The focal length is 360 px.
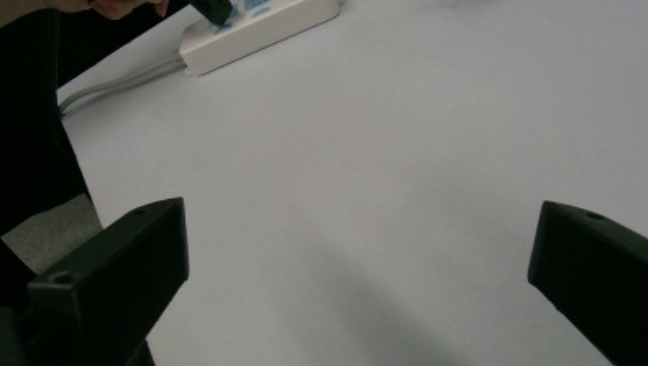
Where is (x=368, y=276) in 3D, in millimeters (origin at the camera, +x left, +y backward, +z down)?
(-21, -172, 45)

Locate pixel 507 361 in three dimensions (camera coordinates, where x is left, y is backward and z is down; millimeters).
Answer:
(-68, -132, 66)

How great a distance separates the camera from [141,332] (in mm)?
75

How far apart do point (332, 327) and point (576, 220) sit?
0.380ft

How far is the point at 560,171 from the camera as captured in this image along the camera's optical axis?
169 millimetres

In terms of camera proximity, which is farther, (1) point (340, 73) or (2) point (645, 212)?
(1) point (340, 73)

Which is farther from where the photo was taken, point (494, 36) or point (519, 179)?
point (494, 36)

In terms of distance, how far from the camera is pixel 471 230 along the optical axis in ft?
0.548

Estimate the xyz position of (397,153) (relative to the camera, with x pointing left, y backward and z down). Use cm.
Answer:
(-4.4, -21.1, -1.7)

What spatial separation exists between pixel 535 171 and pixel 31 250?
1.492 m

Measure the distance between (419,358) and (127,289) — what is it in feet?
0.384

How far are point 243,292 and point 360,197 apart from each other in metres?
0.082

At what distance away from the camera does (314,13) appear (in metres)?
0.335

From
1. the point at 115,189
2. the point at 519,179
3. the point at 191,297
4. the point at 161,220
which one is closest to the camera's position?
the point at 161,220

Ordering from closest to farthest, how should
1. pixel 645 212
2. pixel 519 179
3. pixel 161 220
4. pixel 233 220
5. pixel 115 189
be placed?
pixel 161 220
pixel 645 212
pixel 519 179
pixel 233 220
pixel 115 189

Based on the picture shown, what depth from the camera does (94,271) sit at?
62 millimetres

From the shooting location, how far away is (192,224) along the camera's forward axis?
236 millimetres

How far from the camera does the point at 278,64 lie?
12.70 inches

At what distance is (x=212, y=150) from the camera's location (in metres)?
0.279

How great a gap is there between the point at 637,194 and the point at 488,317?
8.3cm

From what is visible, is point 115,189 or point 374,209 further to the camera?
point 115,189

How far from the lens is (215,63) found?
357 mm
